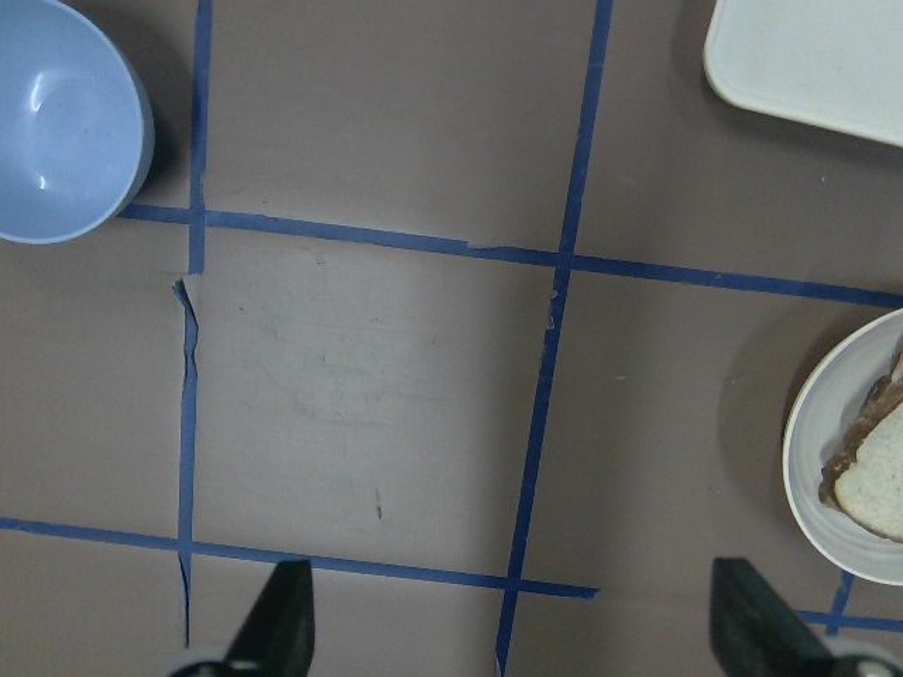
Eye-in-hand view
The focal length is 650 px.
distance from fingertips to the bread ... 37.1cm
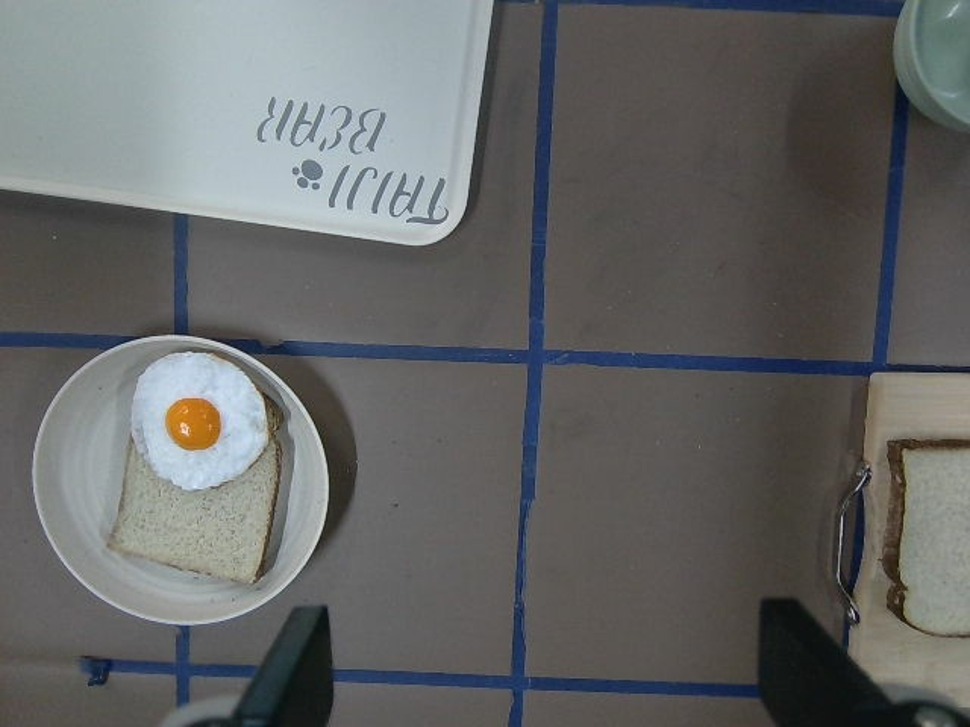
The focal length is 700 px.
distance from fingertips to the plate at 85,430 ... 43.4cm
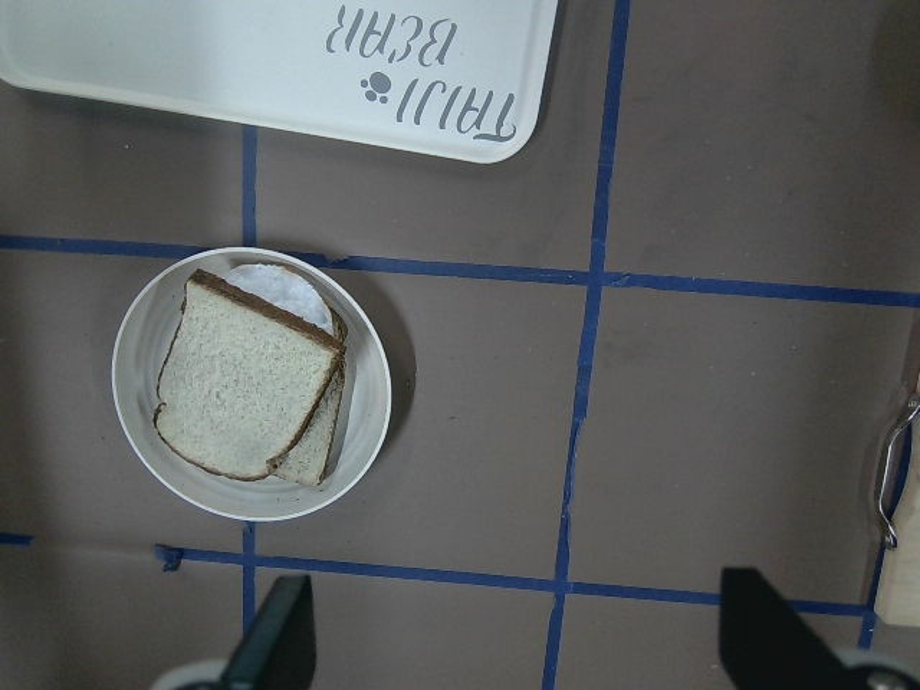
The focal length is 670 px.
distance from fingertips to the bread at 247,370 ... 33.1cm
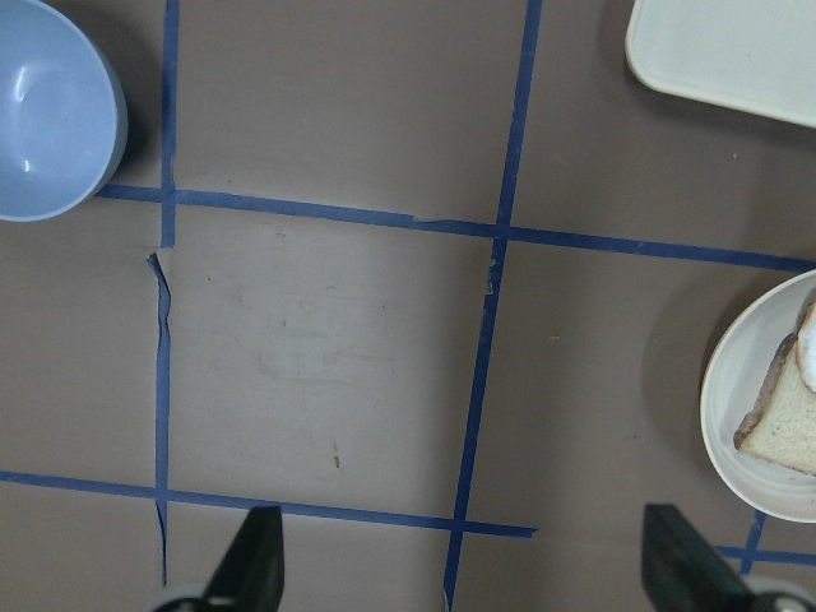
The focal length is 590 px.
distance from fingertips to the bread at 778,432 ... 38.2cm
